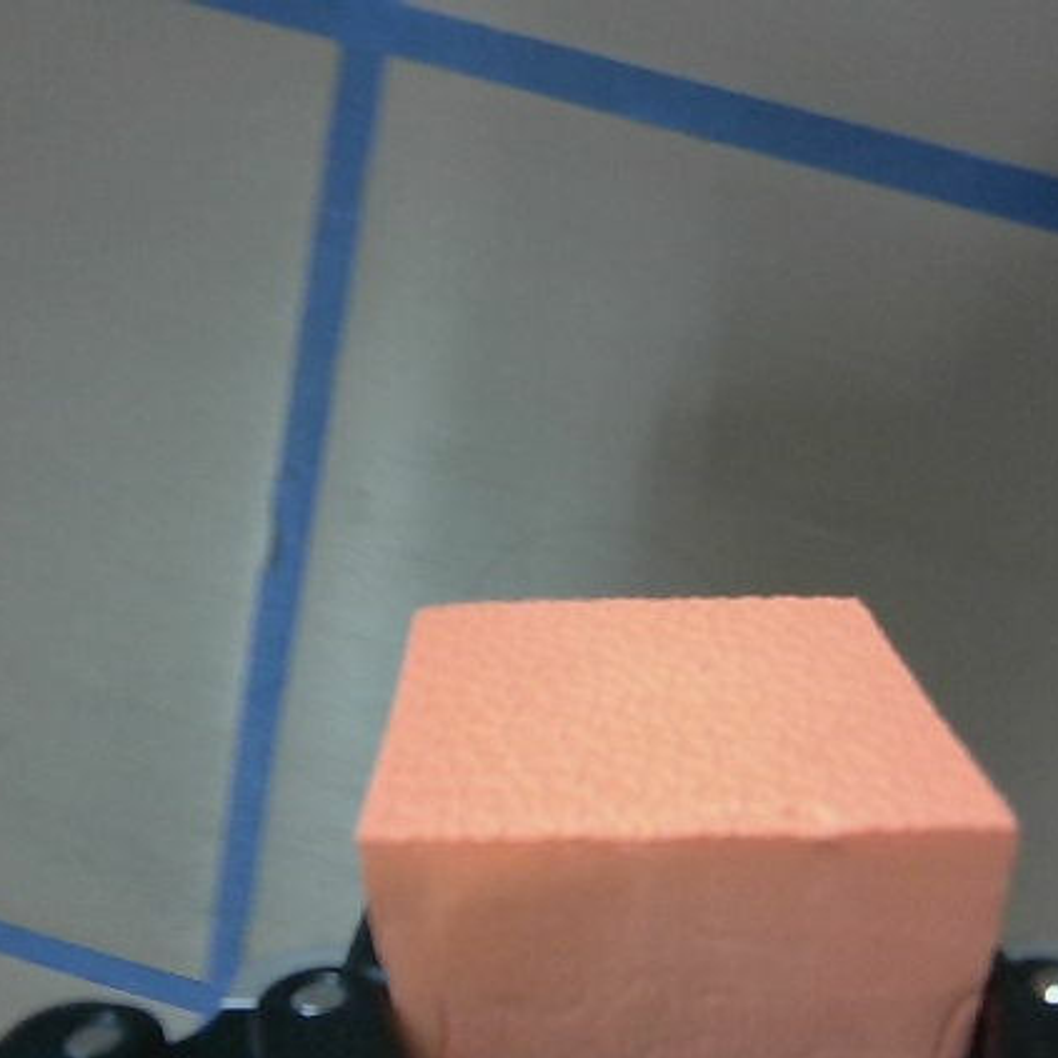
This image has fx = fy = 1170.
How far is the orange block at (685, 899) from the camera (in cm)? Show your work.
Physical span ~ 5.9 cm
Endpoints: (368, 899), (1004, 899)
Span in pixels = 1004 - 368 = 636 px
Depth = focal length * physical span / span in pixels = 1170 * 5.9 / 636 = 10.9 cm
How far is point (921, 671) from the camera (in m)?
0.260
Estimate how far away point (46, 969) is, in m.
0.324
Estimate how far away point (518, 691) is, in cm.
13.0
